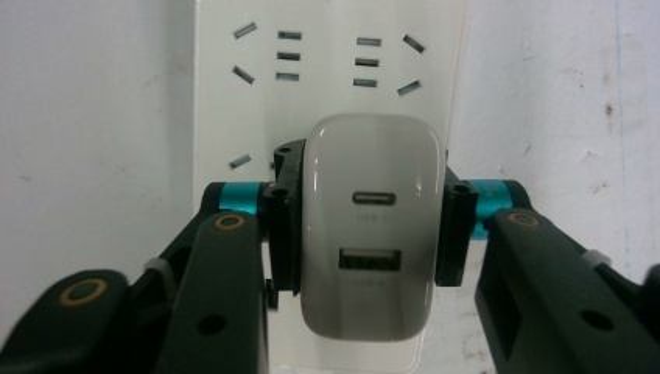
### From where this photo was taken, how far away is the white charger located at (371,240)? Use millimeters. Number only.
86

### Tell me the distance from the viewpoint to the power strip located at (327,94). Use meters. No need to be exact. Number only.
0.11

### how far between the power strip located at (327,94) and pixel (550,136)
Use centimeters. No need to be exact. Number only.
10

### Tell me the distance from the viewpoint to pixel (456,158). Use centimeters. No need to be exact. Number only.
14

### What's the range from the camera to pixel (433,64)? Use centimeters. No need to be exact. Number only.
11

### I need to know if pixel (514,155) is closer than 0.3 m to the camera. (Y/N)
Y.

